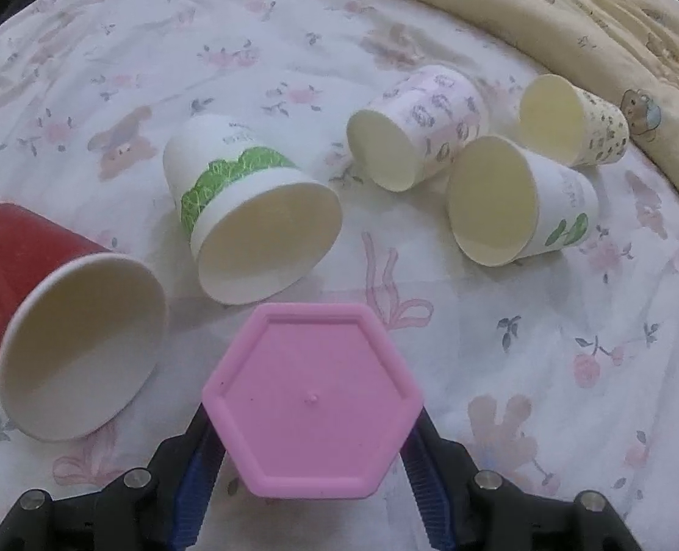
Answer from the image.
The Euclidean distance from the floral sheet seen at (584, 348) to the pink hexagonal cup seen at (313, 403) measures 7.6 in.
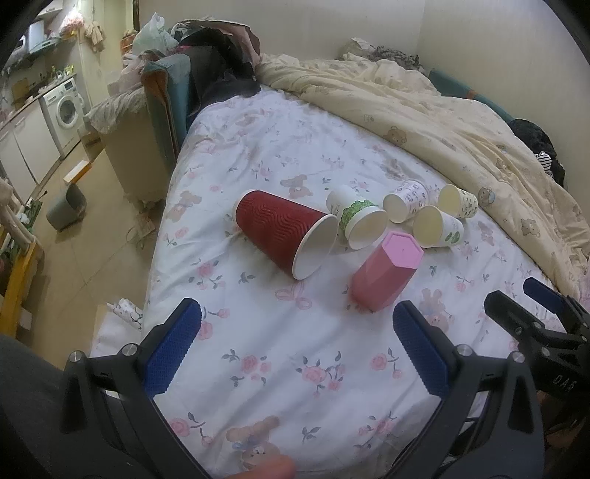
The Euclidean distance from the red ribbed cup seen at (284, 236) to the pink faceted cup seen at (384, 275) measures 4.5 in.
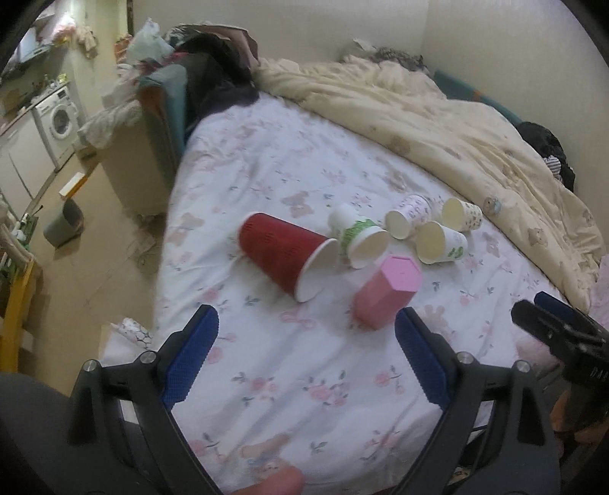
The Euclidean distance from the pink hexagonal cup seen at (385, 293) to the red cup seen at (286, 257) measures 4.6 in.
